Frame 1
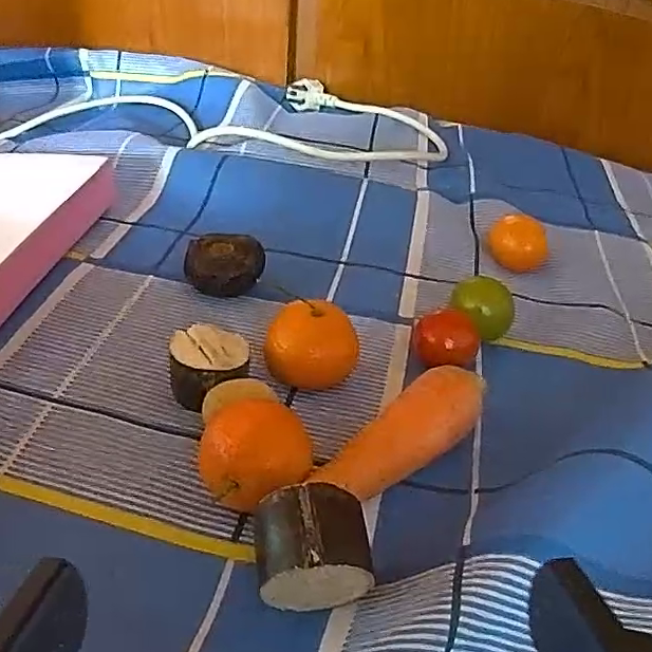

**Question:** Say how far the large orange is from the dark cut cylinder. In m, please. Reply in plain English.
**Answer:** Close to 0.043 m.

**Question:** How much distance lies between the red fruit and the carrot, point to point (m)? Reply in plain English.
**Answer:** It comes to 0.072 m.

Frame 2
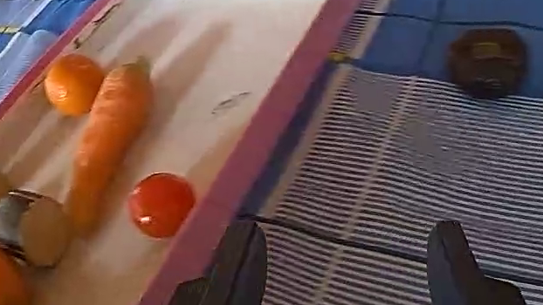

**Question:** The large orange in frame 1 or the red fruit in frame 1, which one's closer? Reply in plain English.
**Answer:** Should be the large orange.

